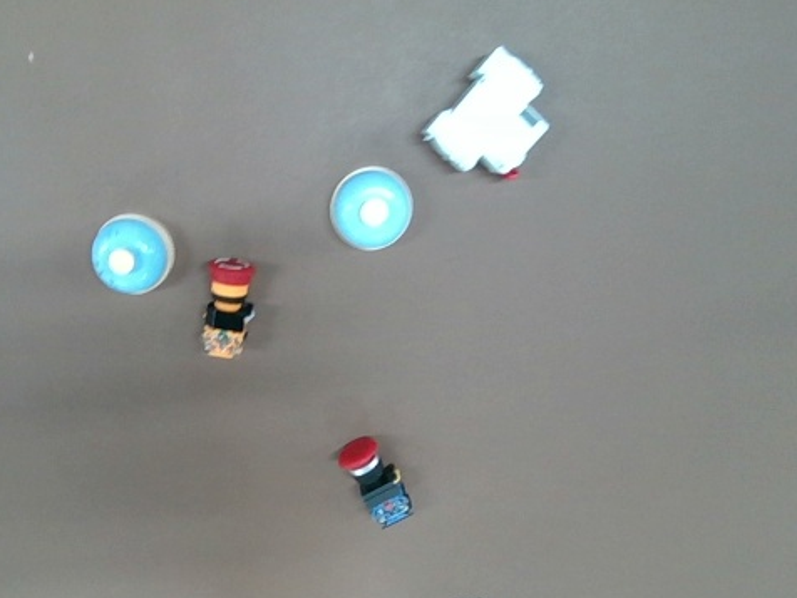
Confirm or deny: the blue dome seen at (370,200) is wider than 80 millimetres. no
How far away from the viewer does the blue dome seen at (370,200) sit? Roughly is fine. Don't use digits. four hundred eighty millimetres
